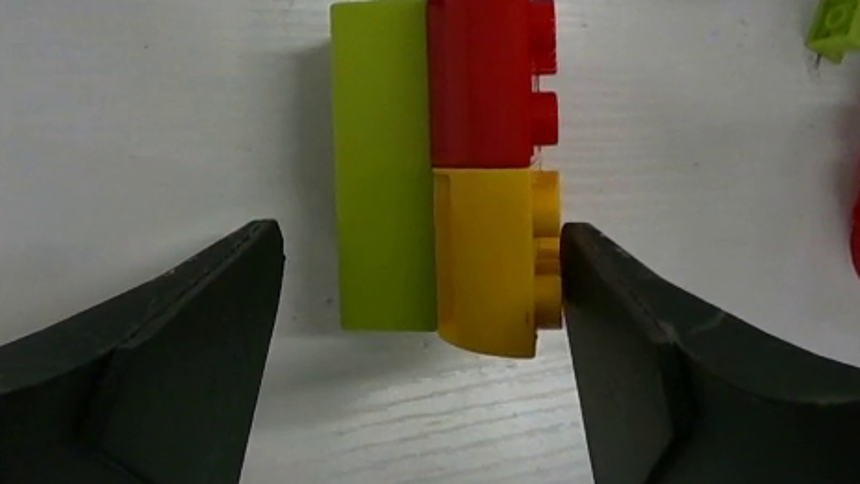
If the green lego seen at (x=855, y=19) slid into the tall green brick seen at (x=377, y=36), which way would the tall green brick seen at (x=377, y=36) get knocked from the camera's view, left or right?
left
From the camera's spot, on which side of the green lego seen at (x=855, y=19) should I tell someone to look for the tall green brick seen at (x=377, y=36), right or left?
left
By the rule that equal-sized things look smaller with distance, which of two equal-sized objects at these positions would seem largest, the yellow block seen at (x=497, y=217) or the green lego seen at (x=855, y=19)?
the yellow block
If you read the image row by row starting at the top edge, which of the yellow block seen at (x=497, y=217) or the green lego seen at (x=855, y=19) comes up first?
the green lego
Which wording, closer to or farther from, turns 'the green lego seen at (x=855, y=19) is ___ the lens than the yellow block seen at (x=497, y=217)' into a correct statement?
farther from
